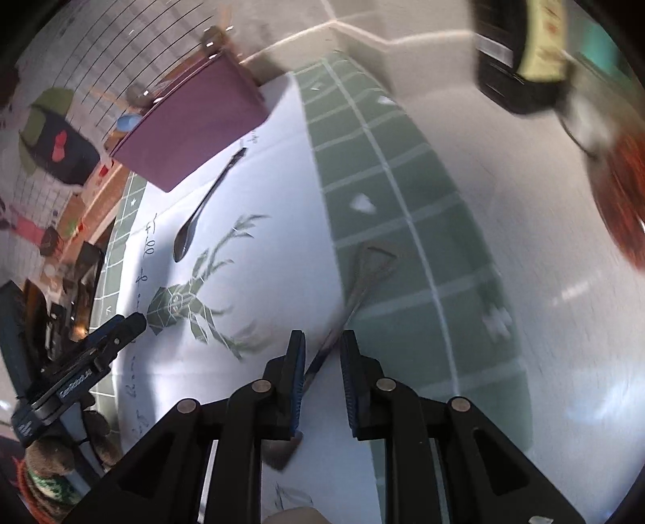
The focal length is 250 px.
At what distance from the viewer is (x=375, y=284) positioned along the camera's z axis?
13.2cm

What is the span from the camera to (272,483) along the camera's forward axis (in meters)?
0.11

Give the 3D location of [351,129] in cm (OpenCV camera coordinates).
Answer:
(2.5, -12.0, 18.1)

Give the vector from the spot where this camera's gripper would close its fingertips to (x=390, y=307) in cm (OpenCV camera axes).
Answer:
(3.4, -1.9, -0.6)

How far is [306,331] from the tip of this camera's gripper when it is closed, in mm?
14

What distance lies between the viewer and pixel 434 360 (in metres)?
0.10

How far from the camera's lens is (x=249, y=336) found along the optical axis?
0.15 metres

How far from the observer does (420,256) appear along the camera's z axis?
125 millimetres

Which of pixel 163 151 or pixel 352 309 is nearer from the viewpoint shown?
pixel 352 309

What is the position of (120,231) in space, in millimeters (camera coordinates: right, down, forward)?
(-330, -68, 304)

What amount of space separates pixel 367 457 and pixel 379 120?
232mm

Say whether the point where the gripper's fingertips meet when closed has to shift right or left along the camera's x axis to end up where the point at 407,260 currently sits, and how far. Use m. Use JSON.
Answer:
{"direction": "right", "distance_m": 0.045}

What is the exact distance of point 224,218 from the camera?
0.20 meters

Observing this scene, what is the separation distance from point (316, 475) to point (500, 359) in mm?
116

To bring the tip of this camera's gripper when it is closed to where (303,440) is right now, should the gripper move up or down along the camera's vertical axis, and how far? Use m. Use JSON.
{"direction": "down", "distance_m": 0.058}

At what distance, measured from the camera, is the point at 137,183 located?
0.34 metres

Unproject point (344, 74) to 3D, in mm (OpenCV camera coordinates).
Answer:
(25, -224, 212)

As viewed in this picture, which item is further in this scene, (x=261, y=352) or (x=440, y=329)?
(x=261, y=352)

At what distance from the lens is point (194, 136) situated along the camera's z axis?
0.23 m

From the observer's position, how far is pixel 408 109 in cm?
17.3

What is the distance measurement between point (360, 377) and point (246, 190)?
187 mm

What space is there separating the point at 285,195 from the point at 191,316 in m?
0.12

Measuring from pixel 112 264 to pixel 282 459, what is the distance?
36.2cm

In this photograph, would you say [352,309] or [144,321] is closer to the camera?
[352,309]

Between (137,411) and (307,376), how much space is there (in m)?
0.21

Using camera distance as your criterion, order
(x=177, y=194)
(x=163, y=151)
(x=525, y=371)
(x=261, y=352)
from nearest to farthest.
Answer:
1. (x=525, y=371)
2. (x=261, y=352)
3. (x=163, y=151)
4. (x=177, y=194)

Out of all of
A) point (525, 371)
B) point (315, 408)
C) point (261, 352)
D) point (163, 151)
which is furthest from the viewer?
point (163, 151)
